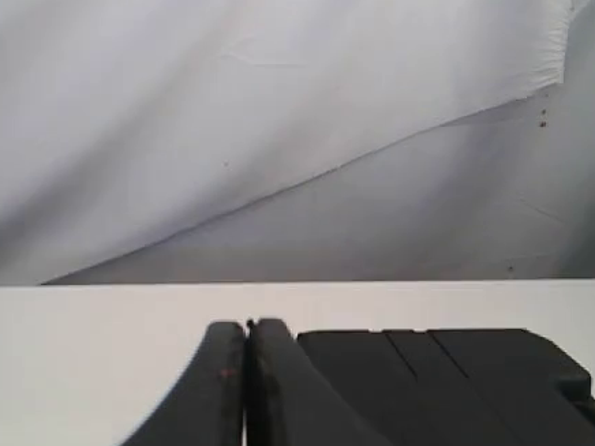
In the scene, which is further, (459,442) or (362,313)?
(362,313)

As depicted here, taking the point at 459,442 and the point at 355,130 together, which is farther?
the point at 355,130

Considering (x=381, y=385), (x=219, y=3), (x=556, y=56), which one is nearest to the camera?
(x=381, y=385)

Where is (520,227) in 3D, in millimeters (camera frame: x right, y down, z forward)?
(362, 6, 1137)

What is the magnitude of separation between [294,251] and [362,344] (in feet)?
1.744

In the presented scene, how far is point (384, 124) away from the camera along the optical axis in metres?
1.018

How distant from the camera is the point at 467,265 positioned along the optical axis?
1.146m

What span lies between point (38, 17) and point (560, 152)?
801mm

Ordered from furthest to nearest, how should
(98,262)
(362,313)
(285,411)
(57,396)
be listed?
1. (98,262)
2. (362,313)
3. (57,396)
4. (285,411)

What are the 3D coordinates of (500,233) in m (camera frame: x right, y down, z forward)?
(0.329, 0.018, 1.135)

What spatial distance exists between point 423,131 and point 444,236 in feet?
0.601

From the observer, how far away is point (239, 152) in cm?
96.7

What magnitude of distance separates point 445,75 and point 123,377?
68.5cm

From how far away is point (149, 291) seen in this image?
70.3 centimetres

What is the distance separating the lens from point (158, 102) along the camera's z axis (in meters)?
0.908

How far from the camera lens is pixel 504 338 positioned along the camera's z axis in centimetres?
55.8

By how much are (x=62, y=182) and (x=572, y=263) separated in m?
0.842

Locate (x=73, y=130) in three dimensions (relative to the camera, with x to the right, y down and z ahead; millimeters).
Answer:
(-302, -125, 885)

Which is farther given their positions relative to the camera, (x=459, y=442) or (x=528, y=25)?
(x=528, y=25)

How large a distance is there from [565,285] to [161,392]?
0.510 meters

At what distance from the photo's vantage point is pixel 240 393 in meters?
0.092

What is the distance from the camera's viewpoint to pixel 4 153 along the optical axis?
868 millimetres

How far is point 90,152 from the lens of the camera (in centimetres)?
90.2
